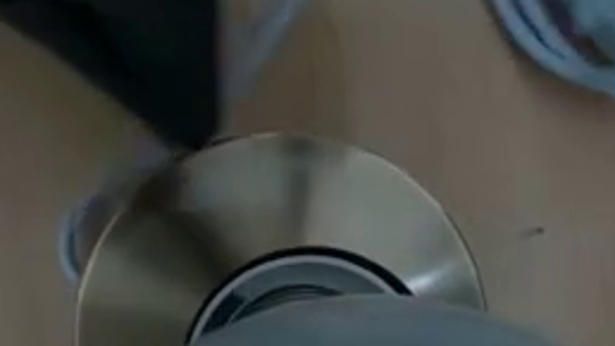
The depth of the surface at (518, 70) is 202 millimeters.
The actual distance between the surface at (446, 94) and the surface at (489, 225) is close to 34 millimeters.
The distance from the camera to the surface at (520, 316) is 194 millimeters.
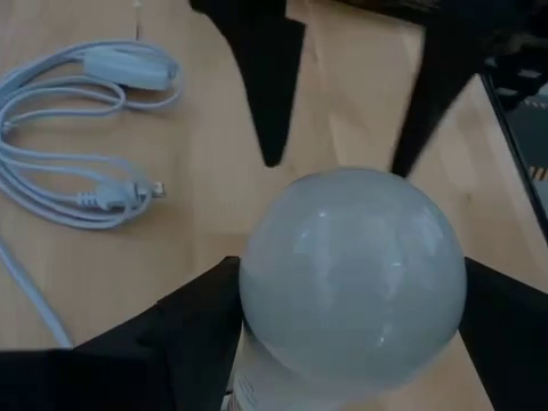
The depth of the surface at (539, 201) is 408 millimeters.
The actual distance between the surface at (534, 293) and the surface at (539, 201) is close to 423 millimeters.
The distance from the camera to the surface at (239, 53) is 168 millimeters.
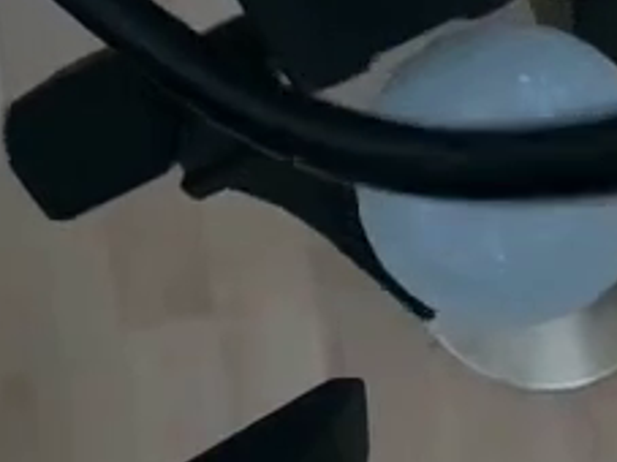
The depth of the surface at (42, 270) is 398 millimeters.
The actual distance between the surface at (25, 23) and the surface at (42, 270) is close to 104 millimeters.
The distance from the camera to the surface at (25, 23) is 408 millimeters.
